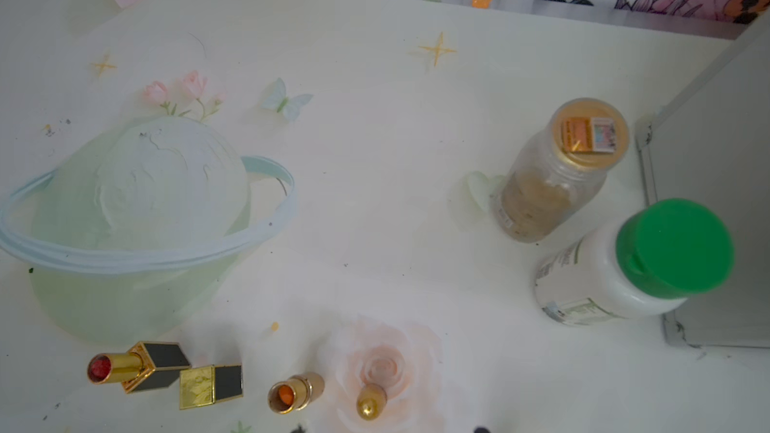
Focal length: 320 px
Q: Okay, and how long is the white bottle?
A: 0.108 m
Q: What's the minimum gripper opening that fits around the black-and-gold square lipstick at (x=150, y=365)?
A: 0.029 m
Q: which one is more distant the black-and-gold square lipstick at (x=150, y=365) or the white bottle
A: The black-and-gold square lipstick
